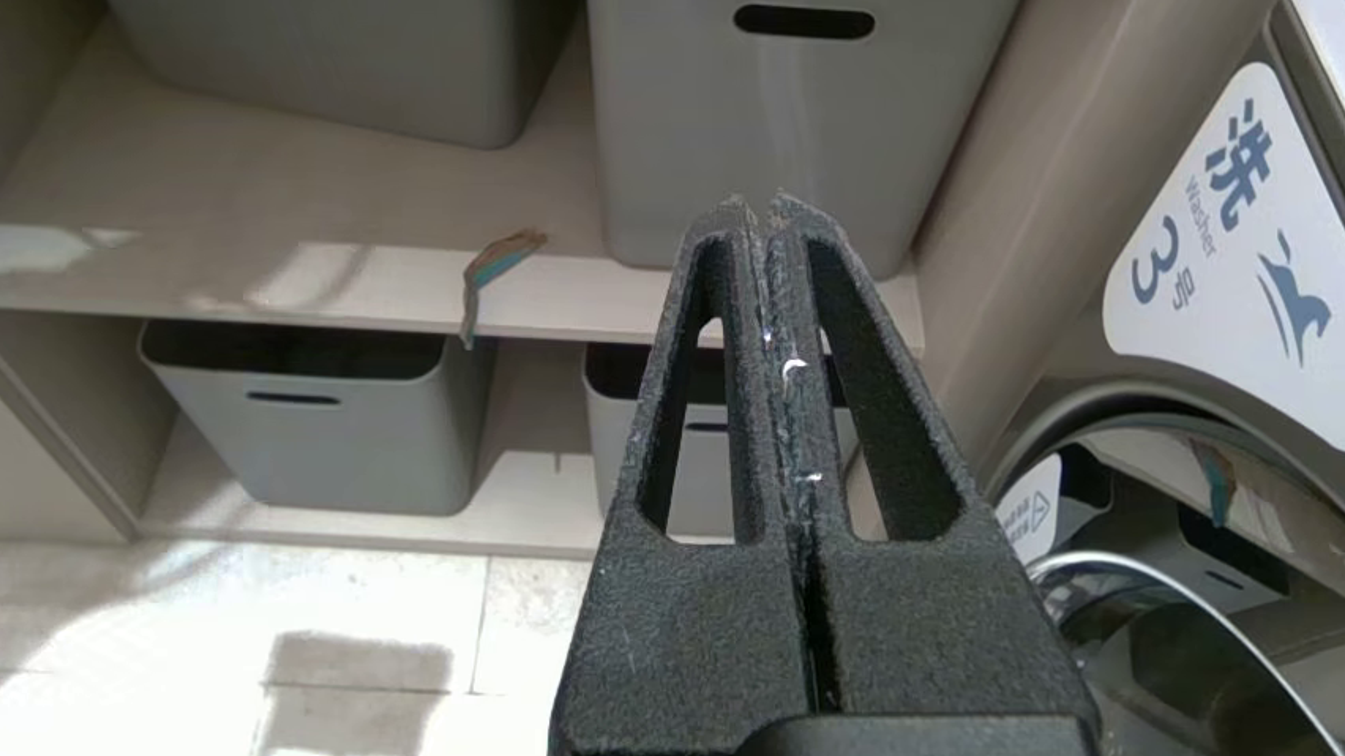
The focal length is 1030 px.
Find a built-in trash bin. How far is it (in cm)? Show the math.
Location: (794, 38)
Edges: (594, 86), (967, 110)
Size in pixels = √((967 - 594)² + (110 - 86)²) = 374 px
Real size ≈ 23.0 cm
Distance = focal length × real size / size in pixels = 1030 × 23.0 / 374 = 63.3 cm
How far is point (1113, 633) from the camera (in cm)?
45.4
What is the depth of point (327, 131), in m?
0.868
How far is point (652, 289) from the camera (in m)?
0.784
